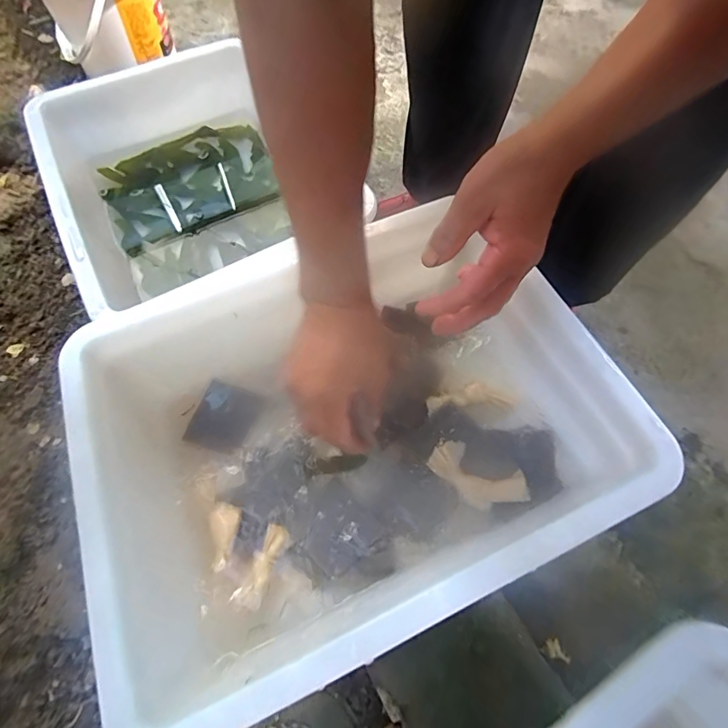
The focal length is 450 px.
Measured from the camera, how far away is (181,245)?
0.515 metres

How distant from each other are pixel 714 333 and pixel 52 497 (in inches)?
35.70

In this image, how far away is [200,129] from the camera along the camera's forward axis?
59.8cm

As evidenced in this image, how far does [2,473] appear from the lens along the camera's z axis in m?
0.556

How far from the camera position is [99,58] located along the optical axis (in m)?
0.632

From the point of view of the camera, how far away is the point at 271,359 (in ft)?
1.433

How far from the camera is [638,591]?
0.502 metres

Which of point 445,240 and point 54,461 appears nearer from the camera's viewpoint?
point 445,240

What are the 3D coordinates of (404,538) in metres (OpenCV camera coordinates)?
(0.031, 0.133, 0.350)

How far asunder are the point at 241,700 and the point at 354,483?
164 mm

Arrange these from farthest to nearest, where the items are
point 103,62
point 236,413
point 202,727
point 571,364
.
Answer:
point 103,62
point 236,413
point 571,364
point 202,727

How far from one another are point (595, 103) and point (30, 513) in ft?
2.198

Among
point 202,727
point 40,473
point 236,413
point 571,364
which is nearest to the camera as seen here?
point 202,727

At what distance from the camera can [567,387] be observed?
0.343 meters

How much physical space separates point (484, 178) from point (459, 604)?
247 mm

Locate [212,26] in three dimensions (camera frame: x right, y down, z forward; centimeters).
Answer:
(-36.8, -82.4, 104.7)

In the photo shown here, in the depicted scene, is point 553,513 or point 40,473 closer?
point 553,513

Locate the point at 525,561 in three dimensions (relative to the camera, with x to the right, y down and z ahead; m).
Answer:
(0.094, 0.114, 0.264)

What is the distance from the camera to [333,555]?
0.350 m

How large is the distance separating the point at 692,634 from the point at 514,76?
570mm

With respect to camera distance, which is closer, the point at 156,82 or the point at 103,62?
the point at 156,82

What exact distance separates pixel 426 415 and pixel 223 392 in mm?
190

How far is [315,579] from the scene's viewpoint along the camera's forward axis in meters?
0.342
